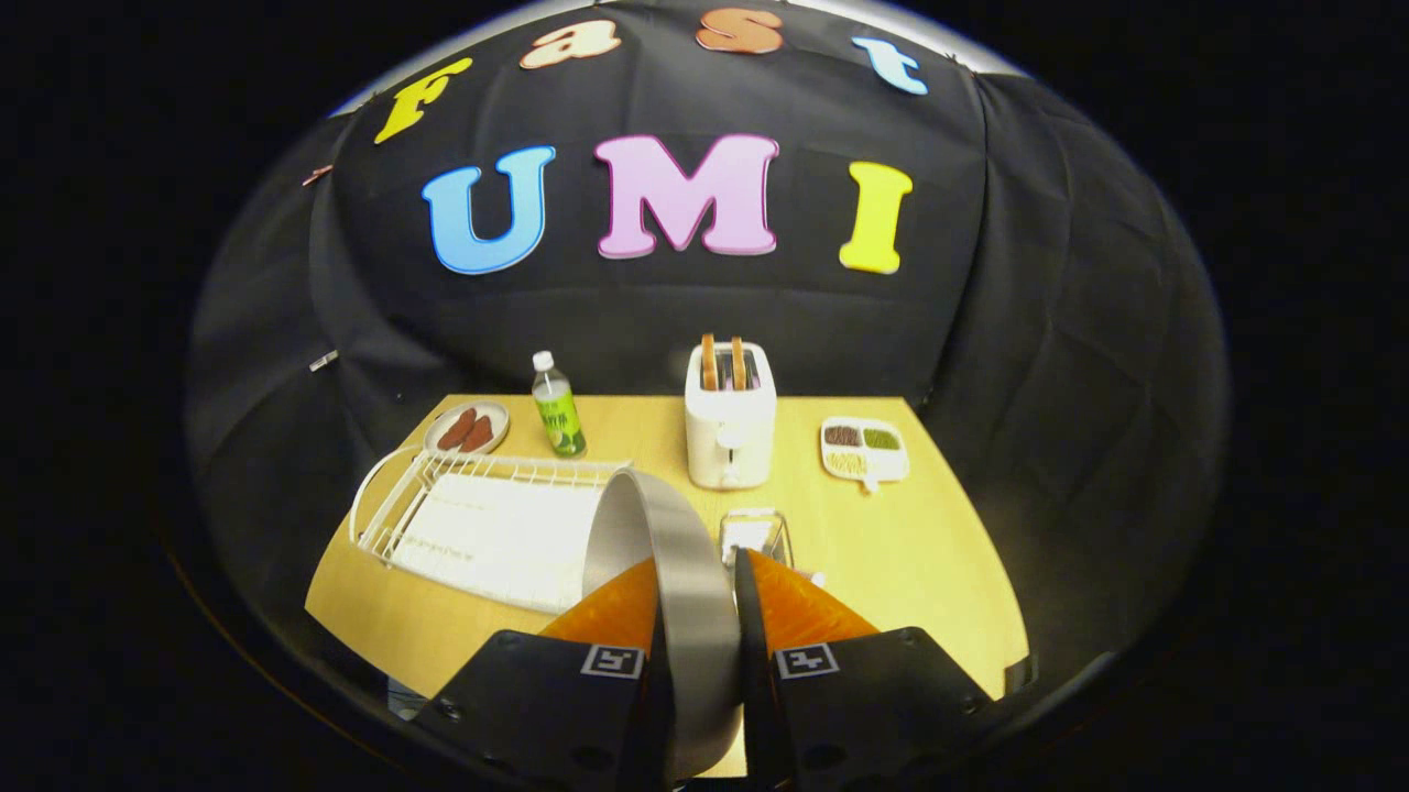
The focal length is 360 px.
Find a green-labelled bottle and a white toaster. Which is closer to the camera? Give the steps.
Green-labelled bottle: pixel (557, 407), depth: about 51.1 cm
White toaster: pixel (729, 424), depth: about 45.0 cm
Depths: 45.0 < 51.1
Answer: white toaster
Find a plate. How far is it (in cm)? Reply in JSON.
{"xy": [672, 571], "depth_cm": 10.2}
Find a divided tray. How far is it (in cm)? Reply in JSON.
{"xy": [865, 448], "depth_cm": 57.3}
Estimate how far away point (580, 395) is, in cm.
82.4
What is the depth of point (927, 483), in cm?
50.7
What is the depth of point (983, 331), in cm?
72.0
